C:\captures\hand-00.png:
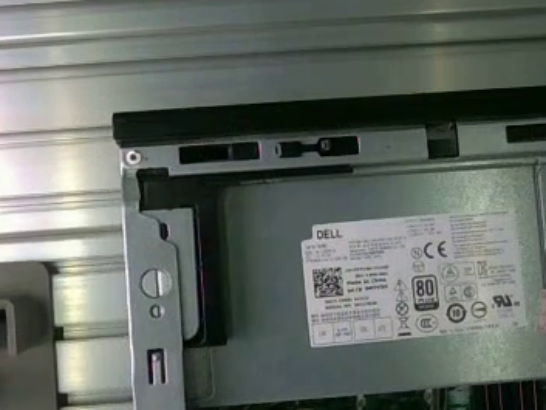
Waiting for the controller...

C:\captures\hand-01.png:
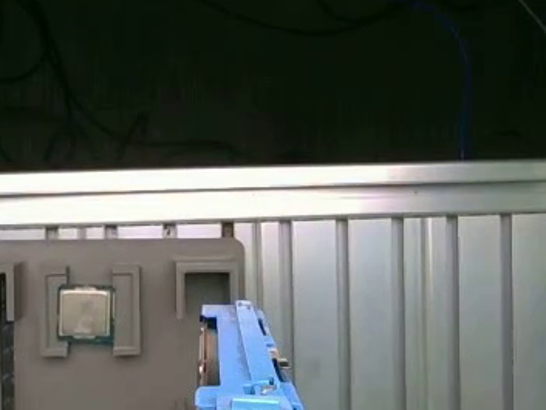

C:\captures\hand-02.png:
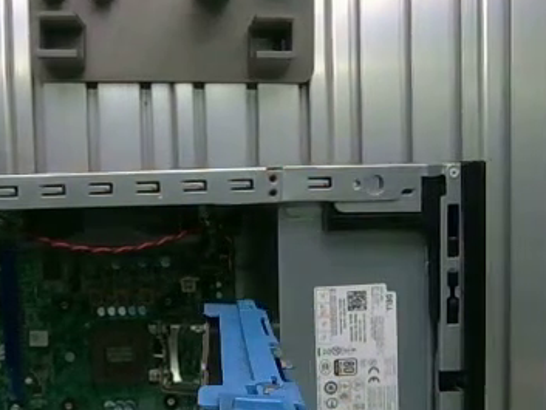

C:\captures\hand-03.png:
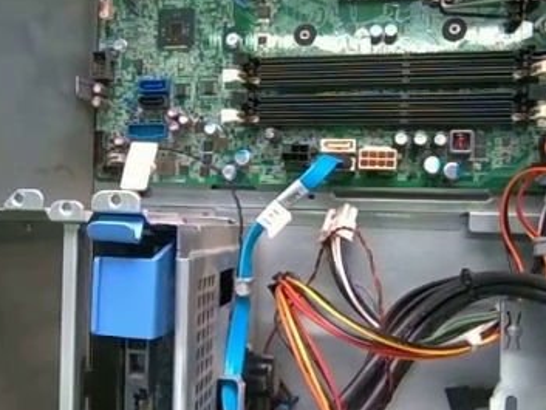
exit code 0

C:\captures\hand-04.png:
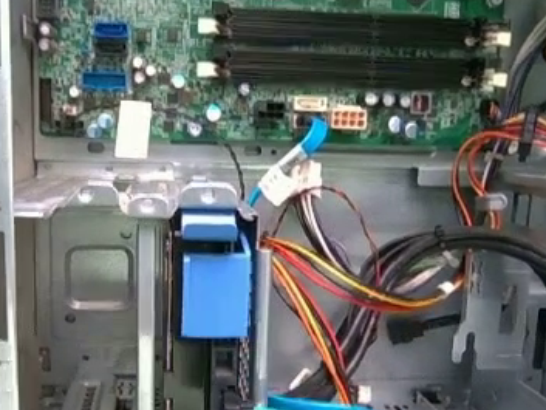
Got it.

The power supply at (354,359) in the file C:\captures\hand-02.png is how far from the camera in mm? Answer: Its depth is about 317 mm.
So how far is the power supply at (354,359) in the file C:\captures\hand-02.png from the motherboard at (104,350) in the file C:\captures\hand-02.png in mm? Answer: Around 201 mm.
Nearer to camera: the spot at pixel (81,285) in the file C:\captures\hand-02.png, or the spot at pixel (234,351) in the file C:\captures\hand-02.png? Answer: Looks like the spot at pixel (234,351) in the file C:\captures\hand-02.png.
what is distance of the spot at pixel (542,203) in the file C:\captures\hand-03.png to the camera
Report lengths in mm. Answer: Maybe 309 mm.
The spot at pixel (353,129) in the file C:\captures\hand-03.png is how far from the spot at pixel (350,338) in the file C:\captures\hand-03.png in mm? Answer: Around 115 mm.
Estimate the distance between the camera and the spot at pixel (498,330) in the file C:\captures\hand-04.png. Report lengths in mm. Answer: It's about 316 mm away.
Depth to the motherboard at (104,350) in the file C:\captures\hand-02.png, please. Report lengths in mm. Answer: Roughly 431 mm from the viewpoint.
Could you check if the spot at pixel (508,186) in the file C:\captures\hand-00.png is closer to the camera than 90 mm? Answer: no
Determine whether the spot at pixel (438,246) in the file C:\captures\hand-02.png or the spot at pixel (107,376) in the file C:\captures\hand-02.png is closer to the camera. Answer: The spot at pixel (438,246) in the file C:\captures\hand-02.png, it seems.
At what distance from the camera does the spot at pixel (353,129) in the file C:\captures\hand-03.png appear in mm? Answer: The camera is 324 mm from the spot at pixel (353,129) in the file C:\captures\hand-03.png.
